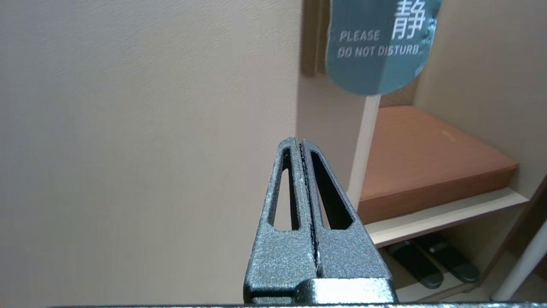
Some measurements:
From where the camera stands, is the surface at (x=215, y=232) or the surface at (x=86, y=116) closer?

The surface at (x=86, y=116)

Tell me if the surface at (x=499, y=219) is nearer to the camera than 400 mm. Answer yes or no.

No

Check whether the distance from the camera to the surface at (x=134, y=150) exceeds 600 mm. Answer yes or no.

No

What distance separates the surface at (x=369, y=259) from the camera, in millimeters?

71 mm

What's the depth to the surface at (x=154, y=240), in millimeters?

302 mm

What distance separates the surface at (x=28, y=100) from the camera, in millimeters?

202 mm

